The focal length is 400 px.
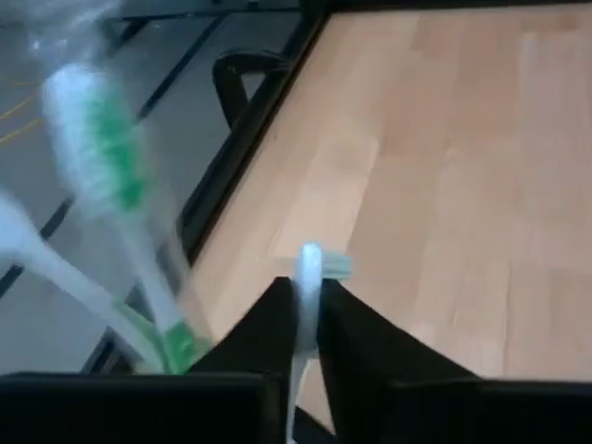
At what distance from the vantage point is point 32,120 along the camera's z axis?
81.02 inches

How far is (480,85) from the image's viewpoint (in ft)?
1.14

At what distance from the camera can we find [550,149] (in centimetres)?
29.0

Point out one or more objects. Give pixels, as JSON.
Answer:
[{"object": "thin white toothbrush", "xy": [307, 264]}]

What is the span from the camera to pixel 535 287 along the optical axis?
229mm

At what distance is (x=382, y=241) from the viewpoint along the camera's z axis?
262mm

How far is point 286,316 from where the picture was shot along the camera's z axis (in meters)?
0.08

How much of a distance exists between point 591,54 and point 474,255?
9.18 inches

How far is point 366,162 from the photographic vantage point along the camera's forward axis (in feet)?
1.02

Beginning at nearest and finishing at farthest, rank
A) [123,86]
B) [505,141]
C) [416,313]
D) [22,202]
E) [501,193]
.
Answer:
1. [416,313]
2. [501,193]
3. [505,141]
4. [22,202]
5. [123,86]

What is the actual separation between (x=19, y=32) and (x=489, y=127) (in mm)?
3784

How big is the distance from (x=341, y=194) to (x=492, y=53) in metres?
0.21

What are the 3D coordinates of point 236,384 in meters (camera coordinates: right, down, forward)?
(-0.005, 0.014, 0.034)

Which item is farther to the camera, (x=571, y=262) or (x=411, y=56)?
(x=411, y=56)

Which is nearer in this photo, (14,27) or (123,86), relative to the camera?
(123,86)

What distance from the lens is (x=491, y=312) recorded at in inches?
8.79

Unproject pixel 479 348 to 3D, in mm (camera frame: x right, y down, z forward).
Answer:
(94, 65, 212)

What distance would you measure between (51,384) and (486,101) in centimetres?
36.3
